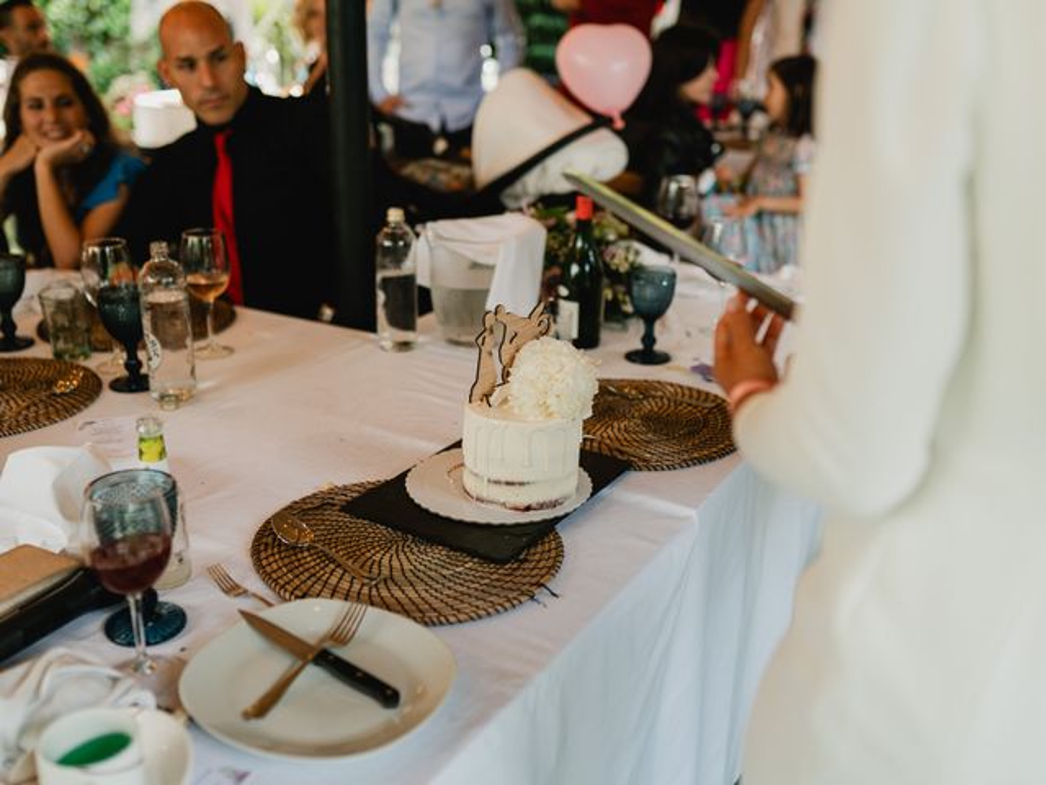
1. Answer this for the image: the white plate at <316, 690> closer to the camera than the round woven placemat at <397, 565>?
yes
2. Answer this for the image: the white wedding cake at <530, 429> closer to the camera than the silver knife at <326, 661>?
no
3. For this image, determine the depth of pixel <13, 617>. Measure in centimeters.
approx. 158.3 cm
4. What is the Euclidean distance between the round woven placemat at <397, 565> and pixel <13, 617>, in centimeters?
approx. 42.1 cm
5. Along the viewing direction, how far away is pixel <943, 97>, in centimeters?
approx. 121.9 cm
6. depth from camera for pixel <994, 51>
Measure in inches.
approx. 48.6 in
